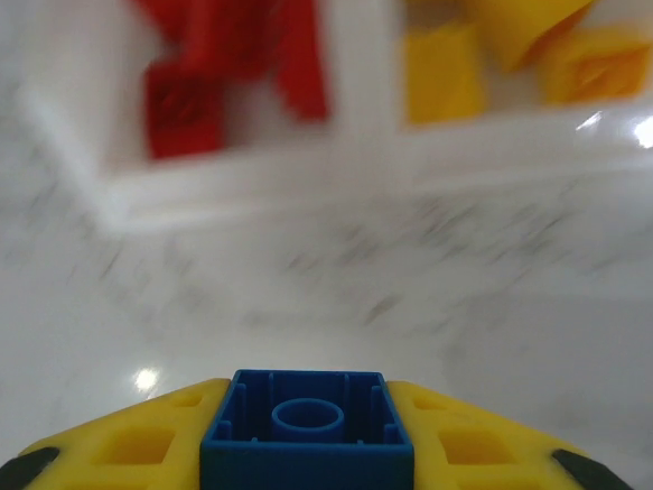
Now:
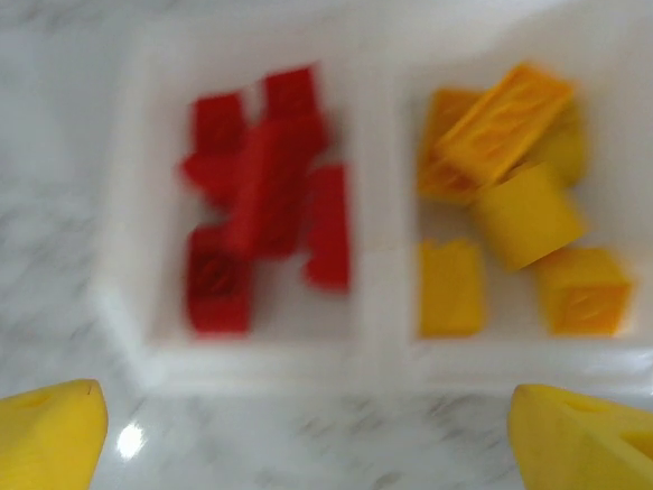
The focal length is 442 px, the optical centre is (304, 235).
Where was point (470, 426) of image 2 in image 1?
[473, 241]
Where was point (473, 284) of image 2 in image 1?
[467, 68]
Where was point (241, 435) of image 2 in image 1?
[224, 280]
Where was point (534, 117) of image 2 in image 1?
out of view
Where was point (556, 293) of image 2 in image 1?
[564, 71]
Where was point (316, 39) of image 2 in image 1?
out of view
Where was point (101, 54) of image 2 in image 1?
out of view
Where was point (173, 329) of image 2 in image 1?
[134, 164]
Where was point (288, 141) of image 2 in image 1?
out of view
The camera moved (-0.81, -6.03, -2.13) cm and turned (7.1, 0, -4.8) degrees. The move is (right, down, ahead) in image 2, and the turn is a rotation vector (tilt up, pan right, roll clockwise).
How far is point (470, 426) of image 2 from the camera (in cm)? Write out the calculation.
Same point in image 1: (473, 241)
Lens distortion: small
Corrected for the turn = (473, 241) rotated by (-7.1, 0, 4.8) degrees = (472, 310)
Parallax in y = 310 - 426 = -116 px
Pixels from centre = 310 - 235 = 75 px
Depth = (focal length · move down - pixels from centre · move ahead) / parallax = (442 · (-6.03) - 75 · (-2.13)) / (-116) = (-2665.26 - (-159.75)) / (-116) = -2505.51 / (-116) = 21.6 cm
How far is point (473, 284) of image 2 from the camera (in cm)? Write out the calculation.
Same point in image 1: (467, 68)
Lens distortion: small
Corrected for the turn = (467, 68) rotated by (-7.1, 0, 4.8) degrees = (472, 142)
Parallax in y = 142 - 284 = -142 px
Pixels from centre = 142 - 235 = -93 px
Depth = (focal length · move down - pixels from centre · move ahead) / parallax = (442 · (-6.03) - (-93) · (-2.13)) / (-142) = (-2665.26 - 198.09) / (-142) = -2863.35 / (-142) = 20.2 cm
